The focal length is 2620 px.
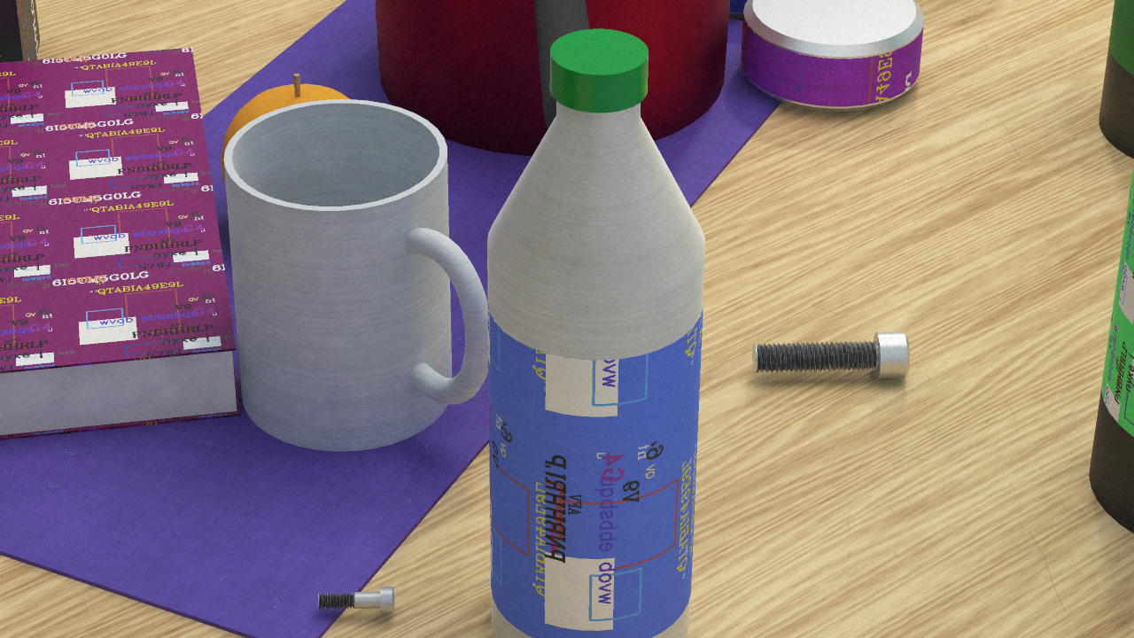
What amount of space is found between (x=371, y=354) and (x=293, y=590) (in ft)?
0.32

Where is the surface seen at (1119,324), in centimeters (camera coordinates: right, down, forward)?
(19.8, 0.2, 94.0)

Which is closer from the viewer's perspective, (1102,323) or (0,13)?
(1102,323)

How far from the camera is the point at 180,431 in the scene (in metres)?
1.01

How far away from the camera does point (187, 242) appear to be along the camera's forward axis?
106.3cm

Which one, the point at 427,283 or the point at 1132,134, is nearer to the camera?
the point at 427,283

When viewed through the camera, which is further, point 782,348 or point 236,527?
point 782,348

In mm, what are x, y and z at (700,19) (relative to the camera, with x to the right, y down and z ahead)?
(60, -135, 1183)

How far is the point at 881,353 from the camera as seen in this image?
3.387ft

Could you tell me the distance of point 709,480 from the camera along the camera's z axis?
988 millimetres

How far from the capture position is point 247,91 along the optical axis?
1.24m

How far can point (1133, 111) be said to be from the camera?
1.18m

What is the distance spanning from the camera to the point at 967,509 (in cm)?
97.4

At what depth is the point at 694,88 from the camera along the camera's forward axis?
3.942ft

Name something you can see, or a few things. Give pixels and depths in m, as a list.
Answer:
- bottle [594,366]: 0.819 m
- bolt [838,356]: 1.036 m

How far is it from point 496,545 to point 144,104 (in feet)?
1.18

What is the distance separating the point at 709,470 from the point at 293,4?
1.413 feet

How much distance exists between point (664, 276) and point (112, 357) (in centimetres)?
27.4
